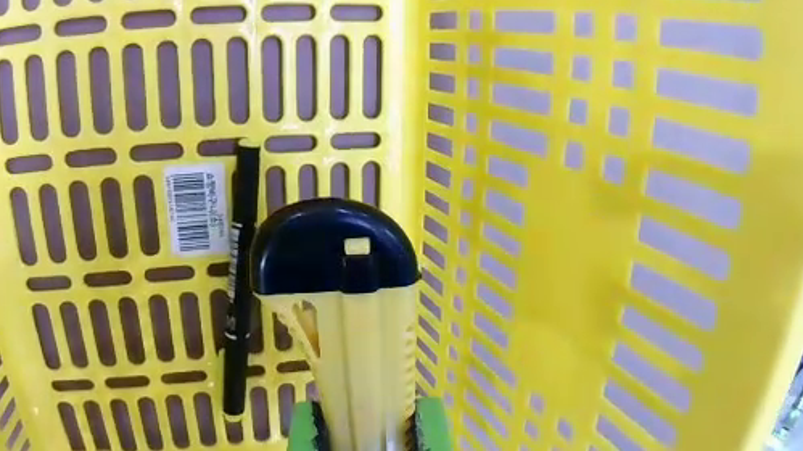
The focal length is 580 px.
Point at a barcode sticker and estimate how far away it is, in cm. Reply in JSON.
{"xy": [198, 206], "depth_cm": 23.5}
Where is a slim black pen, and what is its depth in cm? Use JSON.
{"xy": [235, 279], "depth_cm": 24.6}
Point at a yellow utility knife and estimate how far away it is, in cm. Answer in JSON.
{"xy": [351, 353], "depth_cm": 12.6}
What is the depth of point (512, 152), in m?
0.183
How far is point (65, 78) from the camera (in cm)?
20.1
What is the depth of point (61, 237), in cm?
22.7
